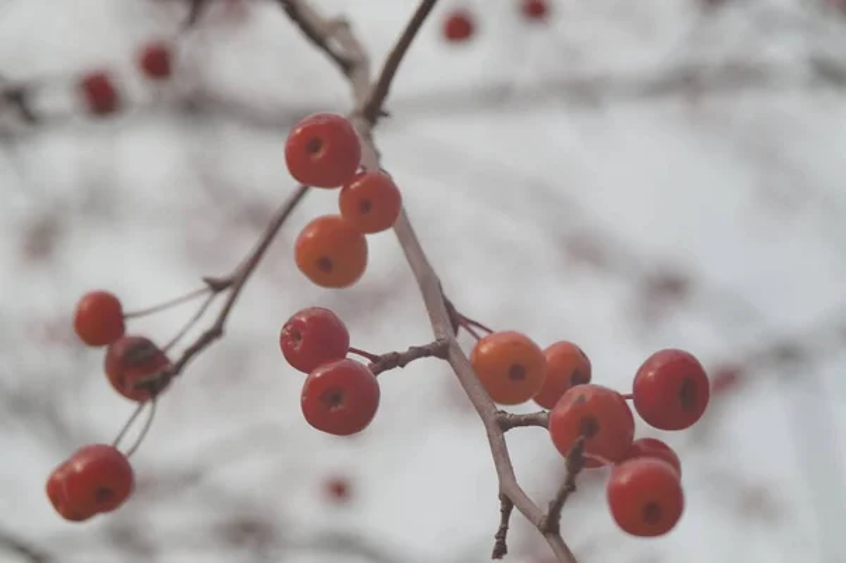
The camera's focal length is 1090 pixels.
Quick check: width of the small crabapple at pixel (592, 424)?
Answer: 10 millimeters.
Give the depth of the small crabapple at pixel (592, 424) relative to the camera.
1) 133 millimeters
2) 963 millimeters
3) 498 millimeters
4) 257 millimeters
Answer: 1) 133 millimeters
